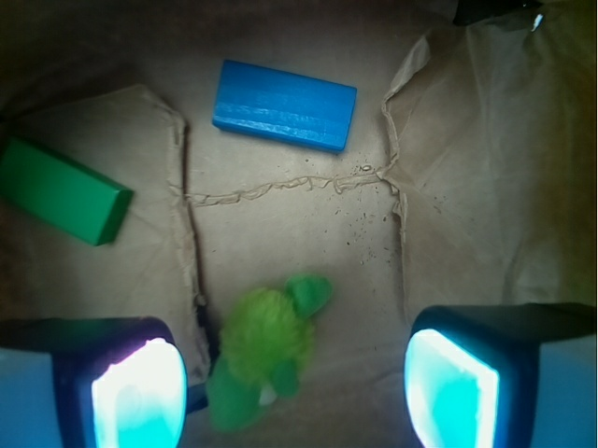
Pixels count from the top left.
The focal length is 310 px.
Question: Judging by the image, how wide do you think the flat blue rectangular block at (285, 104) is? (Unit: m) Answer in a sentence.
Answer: Measured across, the flat blue rectangular block at (285, 104) comes to 0.031 m.

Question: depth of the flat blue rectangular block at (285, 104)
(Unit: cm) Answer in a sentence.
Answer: The estimated depth of the flat blue rectangular block at (285, 104) from the camera is 13.8 cm.

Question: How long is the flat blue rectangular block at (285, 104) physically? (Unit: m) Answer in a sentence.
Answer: Along its longest axis, the flat blue rectangular block at (285, 104) measures 0.062 m.

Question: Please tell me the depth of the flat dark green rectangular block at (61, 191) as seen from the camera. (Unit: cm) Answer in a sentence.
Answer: From where the picture was taken, the flat dark green rectangular block at (61, 191) is about 14.0 cm away.

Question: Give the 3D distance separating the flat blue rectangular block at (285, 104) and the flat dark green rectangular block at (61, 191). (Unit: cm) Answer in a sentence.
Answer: From the flat blue rectangular block at (285, 104) to the flat dark green rectangular block at (61, 191) it is 11.3 cm.

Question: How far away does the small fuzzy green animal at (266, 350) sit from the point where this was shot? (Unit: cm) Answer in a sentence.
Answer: The camera is separated from the small fuzzy green animal at (266, 350) by 12.6 cm.

